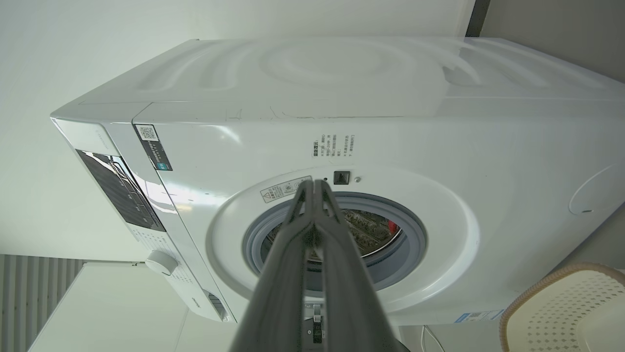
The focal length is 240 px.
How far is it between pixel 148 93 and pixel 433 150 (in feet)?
1.246

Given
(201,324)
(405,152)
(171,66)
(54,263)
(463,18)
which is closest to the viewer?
(405,152)

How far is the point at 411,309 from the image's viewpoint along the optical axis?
573 millimetres

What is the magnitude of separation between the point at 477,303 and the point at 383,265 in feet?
0.805

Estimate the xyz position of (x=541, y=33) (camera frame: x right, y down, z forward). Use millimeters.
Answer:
(526, -319, 530)

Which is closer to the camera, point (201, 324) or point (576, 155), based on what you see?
point (576, 155)

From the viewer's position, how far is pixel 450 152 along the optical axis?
0.291 metres

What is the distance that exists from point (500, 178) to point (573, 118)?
0.332ft

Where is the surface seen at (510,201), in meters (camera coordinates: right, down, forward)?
(0.287, 0.042, 0.343)

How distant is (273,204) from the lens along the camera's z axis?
0.373m

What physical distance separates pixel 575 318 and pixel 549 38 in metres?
0.583

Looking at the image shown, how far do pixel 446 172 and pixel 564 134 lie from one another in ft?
0.457

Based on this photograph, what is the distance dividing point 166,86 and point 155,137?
11.1cm

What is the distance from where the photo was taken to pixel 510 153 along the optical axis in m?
0.292

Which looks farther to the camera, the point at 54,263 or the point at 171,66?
the point at 54,263

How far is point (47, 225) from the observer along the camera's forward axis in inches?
47.56

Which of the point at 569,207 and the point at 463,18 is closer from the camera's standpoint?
the point at 569,207

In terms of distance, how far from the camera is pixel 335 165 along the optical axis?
30.1 cm

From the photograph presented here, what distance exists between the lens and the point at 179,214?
0.365 metres

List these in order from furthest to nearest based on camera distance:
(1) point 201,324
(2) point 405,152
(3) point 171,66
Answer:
(1) point 201,324
(3) point 171,66
(2) point 405,152

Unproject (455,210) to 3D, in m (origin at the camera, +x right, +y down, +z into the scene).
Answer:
(0.227, 0.061, 0.379)

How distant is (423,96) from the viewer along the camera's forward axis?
31.2 cm

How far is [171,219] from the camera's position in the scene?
0.374 m
